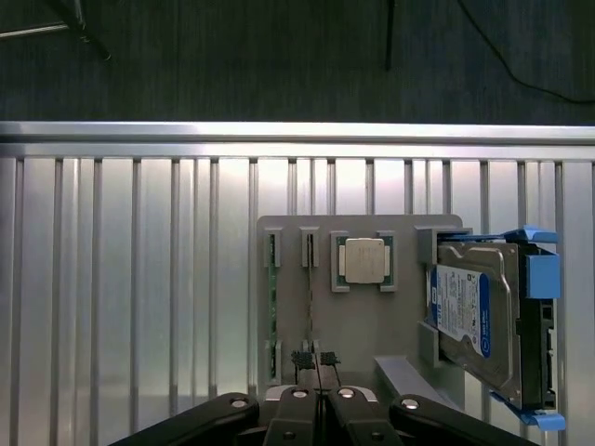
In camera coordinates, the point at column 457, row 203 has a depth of 37.7 cm.
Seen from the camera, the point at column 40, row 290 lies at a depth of 36.6 cm.
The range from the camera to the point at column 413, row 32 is 127.1 cm.
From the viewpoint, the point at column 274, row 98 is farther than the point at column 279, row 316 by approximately 87.6 cm.
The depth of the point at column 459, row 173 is 37.9 cm.
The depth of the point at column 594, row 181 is 38.5 cm.
